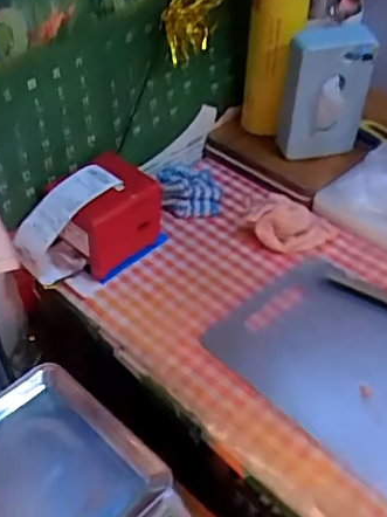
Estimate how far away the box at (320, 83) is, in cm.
97.8
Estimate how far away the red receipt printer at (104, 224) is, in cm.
91.2
